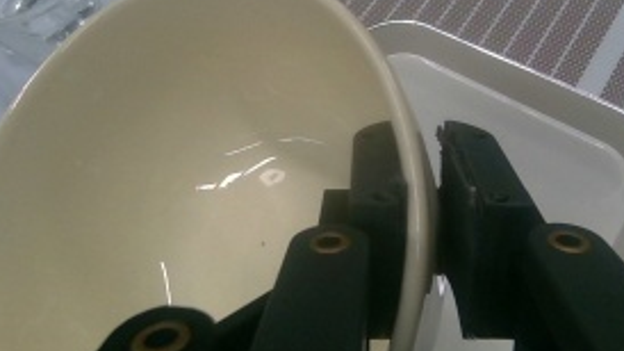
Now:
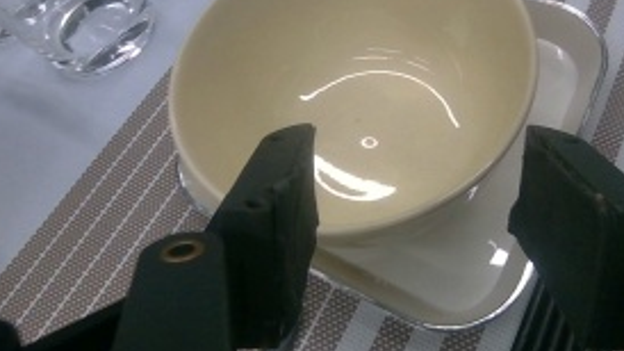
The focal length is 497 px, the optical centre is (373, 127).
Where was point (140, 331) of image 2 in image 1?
on the gripper
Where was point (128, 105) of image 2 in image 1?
hidden
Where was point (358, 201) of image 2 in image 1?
hidden
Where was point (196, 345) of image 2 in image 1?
on the gripper
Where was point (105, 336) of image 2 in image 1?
on the gripper
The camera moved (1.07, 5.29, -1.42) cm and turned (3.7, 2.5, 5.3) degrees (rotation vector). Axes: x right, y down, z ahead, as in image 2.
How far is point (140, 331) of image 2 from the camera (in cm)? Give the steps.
In image 1: it moves with the camera, so can't triangulate
Depth ≈ 5.4 cm
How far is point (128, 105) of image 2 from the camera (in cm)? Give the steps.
In image 1: hidden, so can't triangulate
Depth ≈ 25.6 cm
